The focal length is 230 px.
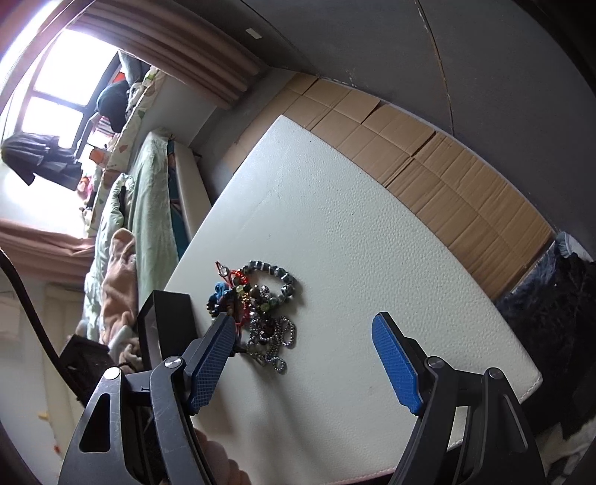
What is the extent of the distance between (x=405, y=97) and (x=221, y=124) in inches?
50.61

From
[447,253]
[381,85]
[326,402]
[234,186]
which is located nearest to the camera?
[447,253]

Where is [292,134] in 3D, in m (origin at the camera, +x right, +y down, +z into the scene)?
(-0.010, -0.133, 0.226)

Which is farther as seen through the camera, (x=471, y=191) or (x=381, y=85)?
(x=381, y=85)

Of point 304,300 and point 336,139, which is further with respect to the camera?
point 336,139

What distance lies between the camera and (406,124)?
1.931 feet

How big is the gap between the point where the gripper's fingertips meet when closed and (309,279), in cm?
5.8

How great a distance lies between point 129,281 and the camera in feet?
1.600

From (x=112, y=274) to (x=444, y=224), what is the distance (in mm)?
908

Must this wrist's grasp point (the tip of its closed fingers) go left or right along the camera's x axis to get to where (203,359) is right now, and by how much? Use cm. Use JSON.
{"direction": "left", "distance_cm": 3.9}

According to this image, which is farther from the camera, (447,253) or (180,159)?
(180,159)

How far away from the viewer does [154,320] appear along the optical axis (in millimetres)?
316

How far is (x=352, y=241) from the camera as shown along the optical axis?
0.166 metres

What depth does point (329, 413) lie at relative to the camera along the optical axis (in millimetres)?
149

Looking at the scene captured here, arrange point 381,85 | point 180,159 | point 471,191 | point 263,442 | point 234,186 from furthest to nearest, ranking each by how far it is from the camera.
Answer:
point 180,159 → point 381,85 → point 471,191 → point 234,186 → point 263,442

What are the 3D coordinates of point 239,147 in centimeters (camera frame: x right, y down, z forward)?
(-34.2, -60.1, 113.7)

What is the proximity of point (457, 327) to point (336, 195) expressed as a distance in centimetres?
13.2

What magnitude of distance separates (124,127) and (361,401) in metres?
1.866

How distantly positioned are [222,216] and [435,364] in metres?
0.277

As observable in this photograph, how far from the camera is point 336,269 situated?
6.72 inches

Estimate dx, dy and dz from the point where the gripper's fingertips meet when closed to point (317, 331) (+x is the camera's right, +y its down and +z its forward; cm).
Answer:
(1.1, 2.1, 4.2)

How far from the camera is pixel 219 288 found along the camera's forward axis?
0.233 meters

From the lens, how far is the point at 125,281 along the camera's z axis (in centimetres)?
48.4

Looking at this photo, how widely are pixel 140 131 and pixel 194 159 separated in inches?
20.45

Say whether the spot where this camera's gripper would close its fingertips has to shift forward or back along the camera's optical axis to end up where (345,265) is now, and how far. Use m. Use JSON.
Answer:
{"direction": "forward", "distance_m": 0.037}

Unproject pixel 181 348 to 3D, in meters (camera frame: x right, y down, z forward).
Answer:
(-0.151, 0.115, 0.244)

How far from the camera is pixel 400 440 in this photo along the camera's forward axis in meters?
0.111
